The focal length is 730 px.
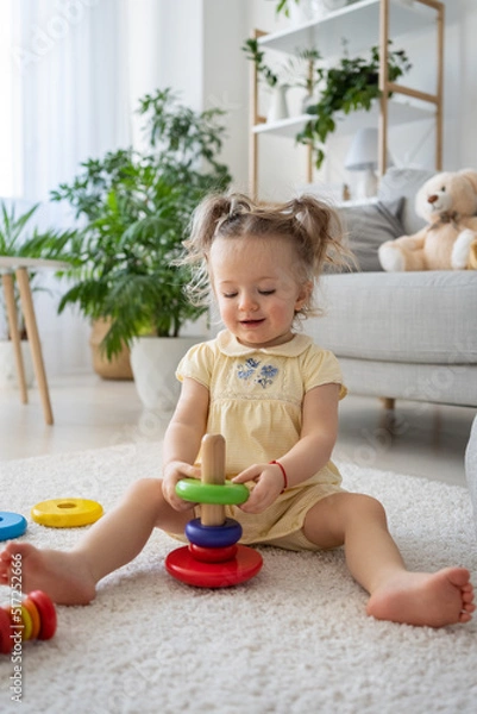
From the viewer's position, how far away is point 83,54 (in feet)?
12.1

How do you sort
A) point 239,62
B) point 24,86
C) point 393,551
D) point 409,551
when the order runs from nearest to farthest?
1. point 393,551
2. point 409,551
3. point 24,86
4. point 239,62

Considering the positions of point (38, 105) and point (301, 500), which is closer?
point (301, 500)

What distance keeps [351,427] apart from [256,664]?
1489 millimetres

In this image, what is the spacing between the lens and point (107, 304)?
7.95 feet

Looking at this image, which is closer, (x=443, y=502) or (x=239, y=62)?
(x=443, y=502)

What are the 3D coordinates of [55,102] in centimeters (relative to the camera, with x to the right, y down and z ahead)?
(-90, -125, 359)

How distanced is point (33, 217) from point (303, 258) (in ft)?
9.25

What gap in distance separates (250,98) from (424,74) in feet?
3.24

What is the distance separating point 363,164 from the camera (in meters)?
3.20

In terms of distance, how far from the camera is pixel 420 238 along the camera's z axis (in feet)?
6.80

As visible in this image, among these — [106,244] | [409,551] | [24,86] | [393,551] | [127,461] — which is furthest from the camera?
[24,86]

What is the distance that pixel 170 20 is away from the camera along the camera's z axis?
3973 mm

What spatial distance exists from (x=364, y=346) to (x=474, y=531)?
0.66m

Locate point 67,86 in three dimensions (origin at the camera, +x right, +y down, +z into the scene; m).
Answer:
(-0.85, -1.34, 3.63)

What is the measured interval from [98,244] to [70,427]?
31.6 inches

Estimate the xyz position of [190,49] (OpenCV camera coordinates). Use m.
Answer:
(-0.26, -1.67, 3.98)

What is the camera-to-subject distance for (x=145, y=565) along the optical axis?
926 mm

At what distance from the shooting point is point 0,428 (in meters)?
2.06

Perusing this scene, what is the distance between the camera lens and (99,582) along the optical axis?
0.86m

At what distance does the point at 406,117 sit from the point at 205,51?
1.33 metres

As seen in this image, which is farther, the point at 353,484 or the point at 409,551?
the point at 353,484

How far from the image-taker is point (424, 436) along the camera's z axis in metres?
2.03
